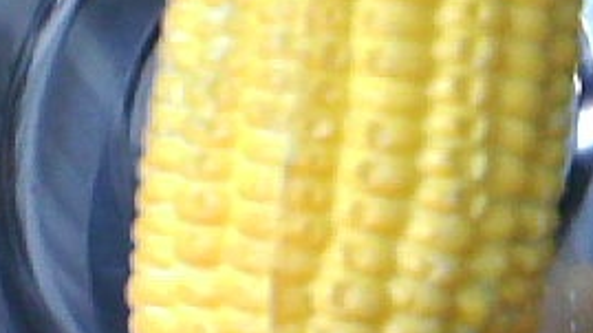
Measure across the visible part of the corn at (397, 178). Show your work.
Physical span ≈ 3.9 cm
Edge pixels: (146, 149), (555, 197)
Span in the image = √((555 − 146)² + (197 − 149)²) = 412 px
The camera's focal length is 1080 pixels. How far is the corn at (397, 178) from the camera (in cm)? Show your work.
Distance from the camera = focal length × physical span / span in the image = 1080 × 3.9 / 412 = 10.2 cm
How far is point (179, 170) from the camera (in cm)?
9.9
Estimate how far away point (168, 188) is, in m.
0.100
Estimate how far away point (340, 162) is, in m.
0.094
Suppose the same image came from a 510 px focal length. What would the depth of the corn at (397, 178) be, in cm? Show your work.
Distance from the camera = focal length × physical span / span in the image = 510 × 3.9 / 412 = 4.8 cm
